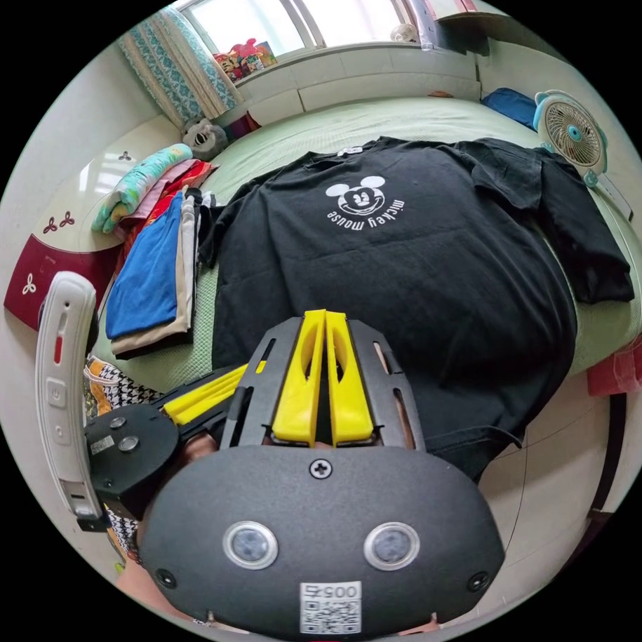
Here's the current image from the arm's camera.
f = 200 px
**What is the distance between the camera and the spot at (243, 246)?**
32 cm

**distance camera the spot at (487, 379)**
15 cm

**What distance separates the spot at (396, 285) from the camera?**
21 cm

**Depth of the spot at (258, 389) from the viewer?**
7 cm

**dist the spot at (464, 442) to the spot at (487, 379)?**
7 cm

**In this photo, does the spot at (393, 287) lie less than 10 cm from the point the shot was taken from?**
No

